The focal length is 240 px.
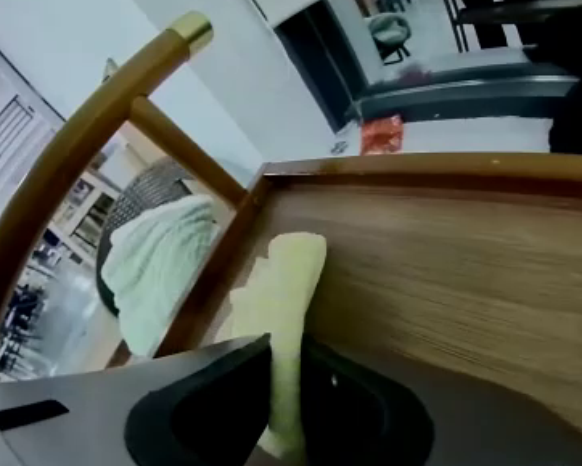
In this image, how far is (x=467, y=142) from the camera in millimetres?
429

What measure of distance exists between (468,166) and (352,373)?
9.4 centimetres

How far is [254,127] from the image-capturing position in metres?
0.502

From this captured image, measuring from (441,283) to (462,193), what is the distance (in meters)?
0.043

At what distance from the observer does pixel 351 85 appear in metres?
0.669

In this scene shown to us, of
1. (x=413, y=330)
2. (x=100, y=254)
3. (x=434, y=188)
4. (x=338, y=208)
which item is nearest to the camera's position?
(x=413, y=330)

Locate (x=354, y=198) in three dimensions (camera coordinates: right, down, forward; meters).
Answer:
(0.036, -0.020, 0.136)

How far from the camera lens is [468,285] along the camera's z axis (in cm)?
8.1

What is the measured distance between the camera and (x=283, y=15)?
400 mm

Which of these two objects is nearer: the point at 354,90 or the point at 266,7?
the point at 266,7

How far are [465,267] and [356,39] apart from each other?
0.894 meters

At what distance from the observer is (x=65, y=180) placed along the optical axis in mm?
105

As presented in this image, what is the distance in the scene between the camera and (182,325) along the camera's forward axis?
0.155 metres

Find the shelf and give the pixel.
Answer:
[534,290]

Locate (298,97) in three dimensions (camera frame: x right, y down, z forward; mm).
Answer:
(20, -344, 564)

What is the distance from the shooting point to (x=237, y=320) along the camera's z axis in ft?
0.419

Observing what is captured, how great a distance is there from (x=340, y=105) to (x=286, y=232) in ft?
2.095

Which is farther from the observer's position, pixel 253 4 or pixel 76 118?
pixel 253 4
